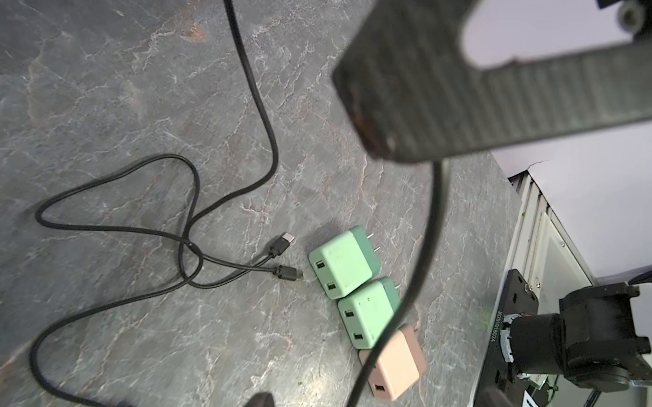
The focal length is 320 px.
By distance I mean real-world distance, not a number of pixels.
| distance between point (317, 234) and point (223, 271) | 8 centimetres |
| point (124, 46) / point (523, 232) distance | 52 centimetres |
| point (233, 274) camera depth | 23 centimetres |
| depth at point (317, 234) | 27 centimetres |
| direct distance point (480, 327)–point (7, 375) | 38 centimetres |
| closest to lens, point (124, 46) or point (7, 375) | point (7, 375) |
